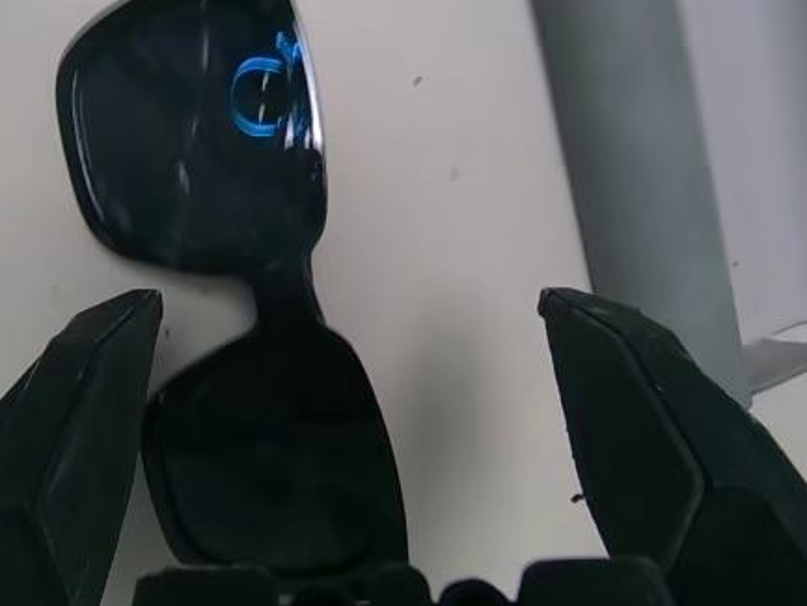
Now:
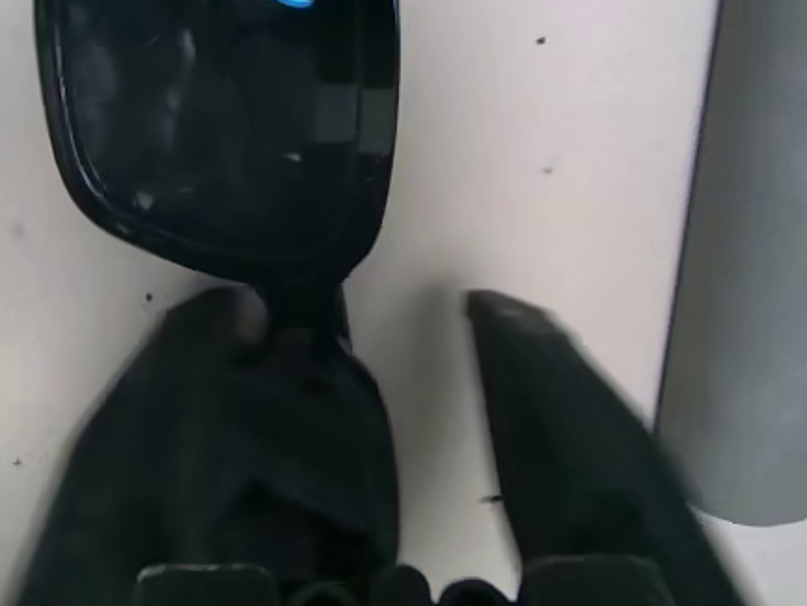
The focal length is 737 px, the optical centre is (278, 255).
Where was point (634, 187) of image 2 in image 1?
[523, 174]
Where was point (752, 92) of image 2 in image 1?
[579, 80]
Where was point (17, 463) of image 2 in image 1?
hidden
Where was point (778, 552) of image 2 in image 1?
hidden
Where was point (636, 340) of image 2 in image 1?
hidden
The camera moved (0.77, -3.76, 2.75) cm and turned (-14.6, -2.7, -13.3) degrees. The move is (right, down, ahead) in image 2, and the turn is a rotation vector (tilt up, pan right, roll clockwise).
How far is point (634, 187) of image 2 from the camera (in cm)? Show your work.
Match in image 1: (523, 174)
Lens distortion: small
Without the rotation = (523, 174) rotated by (14.6, 2.7, 13.3) degrees = (612, 42)
Shift in y = 42 - 187 = -145 px
Pixels from centre = 42 - 255 = -213 px
Depth = (focal length × move down - pixels from centre × move ahead) / shift = (737 × (-3.76) - (-213) × 2.75) / (-145) = (-2771.12 - (-585.75)) / (-145) = -2185.37 / (-145) = 15.1 cm
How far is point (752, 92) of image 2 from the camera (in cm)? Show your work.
Match in image 1: (579, 80)
Lens distortion: small
Without the rotation = (579, 80) rotated by (14.6, 2.7, 13.3) degrees = (708, -50)
Shift in y = -50 - 92 = -142 px
Pixels from centre = -50 - 255 = -305 px
Depth = (focal length × move down - pixels from centre × move ahead) / shift = (737 × (-3.76) - (-305) × 2.75) / (-142) = (-2771.12 - (-838.75)) / (-142) = -1932.37 / (-142) = 13.6 cm
